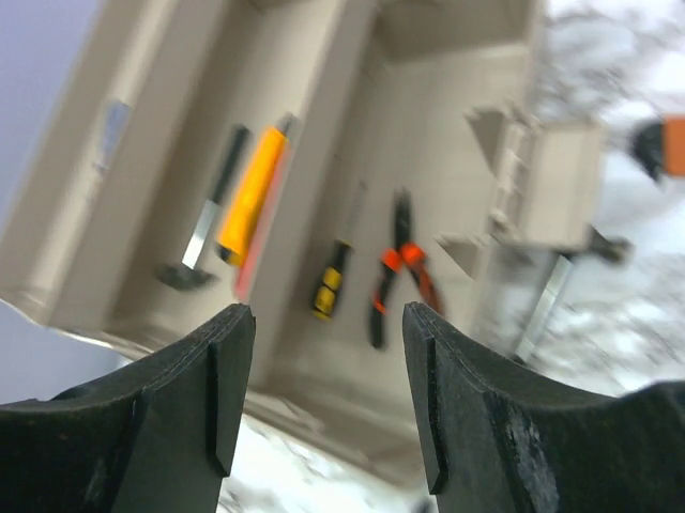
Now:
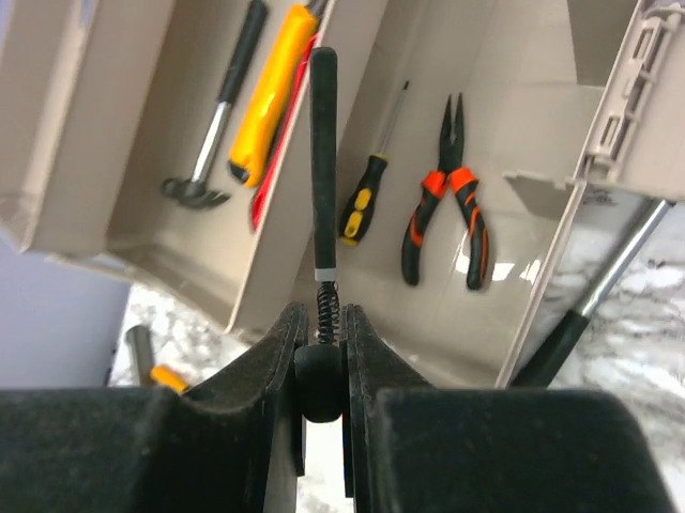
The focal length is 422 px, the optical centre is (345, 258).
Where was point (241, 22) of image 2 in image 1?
[227, 143]
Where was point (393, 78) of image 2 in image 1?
[350, 181]
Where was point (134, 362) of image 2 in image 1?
hidden
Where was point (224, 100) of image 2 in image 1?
[211, 201]
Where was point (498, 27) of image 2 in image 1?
[428, 139]
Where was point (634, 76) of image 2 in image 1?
[511, 161]
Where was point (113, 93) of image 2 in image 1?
[125, 196]
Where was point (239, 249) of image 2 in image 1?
hidden
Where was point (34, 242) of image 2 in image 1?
[48, 317]
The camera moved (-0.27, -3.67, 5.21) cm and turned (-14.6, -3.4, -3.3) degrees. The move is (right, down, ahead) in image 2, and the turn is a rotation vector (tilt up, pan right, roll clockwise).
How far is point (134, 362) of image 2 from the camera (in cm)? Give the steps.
Same point in image 1: hidden, so can't triangulate
Depth by eye: about 53.5 cm
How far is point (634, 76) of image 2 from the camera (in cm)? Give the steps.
Same point in image 1: (511, 161)
Lens distortion: small
Without the rotation = (511, 161) rotated by (14.6, 3.4, 3.3) degrees = (568, 46)
Disparity in x = 568 - 634 = -66 px
Pixels from centre = 568 - 345 = 223 px
Depth = (focal length * move right - pixels from centre * move ahead) / disparity = (422 * (-0.27) - 223 * 5.21) / (-66) = (-113.94 - 1161.83) / (-66) = -1275.77 / (-66) = 19.3 cm
